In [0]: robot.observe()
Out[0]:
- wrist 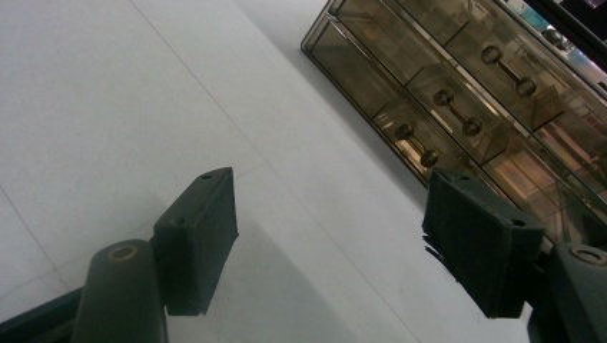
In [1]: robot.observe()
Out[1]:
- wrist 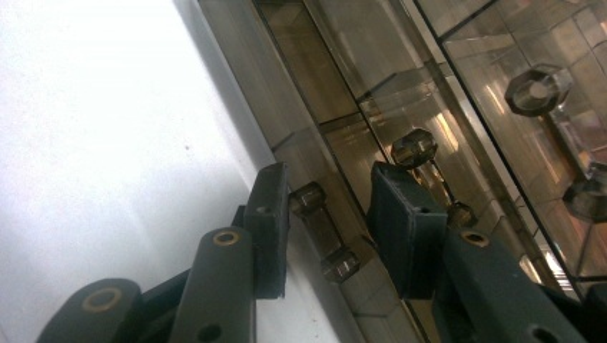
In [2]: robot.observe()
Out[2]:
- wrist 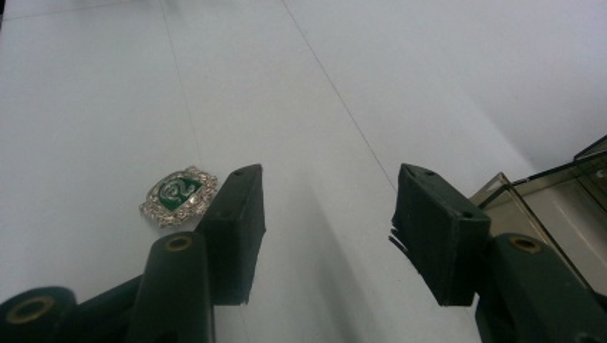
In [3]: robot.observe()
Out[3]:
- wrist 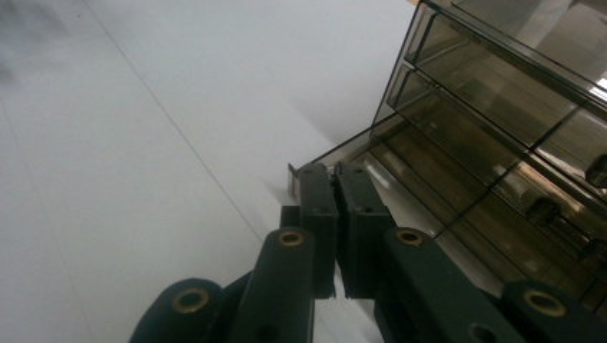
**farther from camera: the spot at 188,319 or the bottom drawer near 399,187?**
The bottom drawer near 399,187

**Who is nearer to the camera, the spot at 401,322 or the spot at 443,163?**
The spot at 401,322

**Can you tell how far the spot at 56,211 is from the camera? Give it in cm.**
18.3 centimetres

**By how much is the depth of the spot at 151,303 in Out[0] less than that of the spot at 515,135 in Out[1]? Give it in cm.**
2.7 centimetres

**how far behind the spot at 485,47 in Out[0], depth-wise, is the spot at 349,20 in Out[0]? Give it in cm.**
4.3 centimetres

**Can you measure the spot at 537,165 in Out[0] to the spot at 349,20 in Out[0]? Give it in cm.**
15.0 centimetres

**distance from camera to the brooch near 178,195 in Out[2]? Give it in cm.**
14.3 centimetres

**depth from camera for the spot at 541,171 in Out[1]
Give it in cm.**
7.4 centimetres

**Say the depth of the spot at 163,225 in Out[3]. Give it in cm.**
18.3 centimetres

